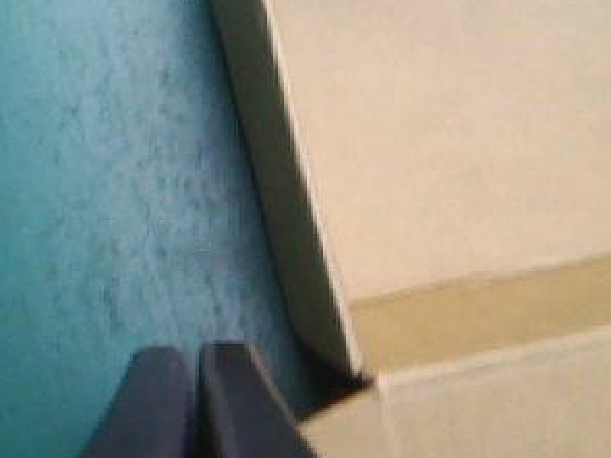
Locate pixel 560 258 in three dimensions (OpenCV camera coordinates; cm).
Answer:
(9.6, 1.0, 41.0)

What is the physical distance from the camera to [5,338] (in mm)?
376

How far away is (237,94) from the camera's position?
39.4cm

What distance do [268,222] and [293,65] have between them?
0.211ft

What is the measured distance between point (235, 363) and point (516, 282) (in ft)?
0.955

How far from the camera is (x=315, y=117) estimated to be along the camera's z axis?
1.322 feet

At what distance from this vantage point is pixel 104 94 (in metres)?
0.397

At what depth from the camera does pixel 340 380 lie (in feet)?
1.278

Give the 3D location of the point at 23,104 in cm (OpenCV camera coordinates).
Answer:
(-11.1, -4.9, 39.2)

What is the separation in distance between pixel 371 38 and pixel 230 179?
0.264 ft

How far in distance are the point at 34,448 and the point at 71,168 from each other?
105 mm

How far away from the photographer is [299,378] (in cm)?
38.8

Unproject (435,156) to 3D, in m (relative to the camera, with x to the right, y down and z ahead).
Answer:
(0.051, -0.029, 0.409)

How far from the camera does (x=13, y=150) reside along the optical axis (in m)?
0.388

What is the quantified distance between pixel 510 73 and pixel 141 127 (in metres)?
0.148

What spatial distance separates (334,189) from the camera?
400 mm

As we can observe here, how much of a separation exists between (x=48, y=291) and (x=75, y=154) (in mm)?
54

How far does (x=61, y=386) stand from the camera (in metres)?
0.375
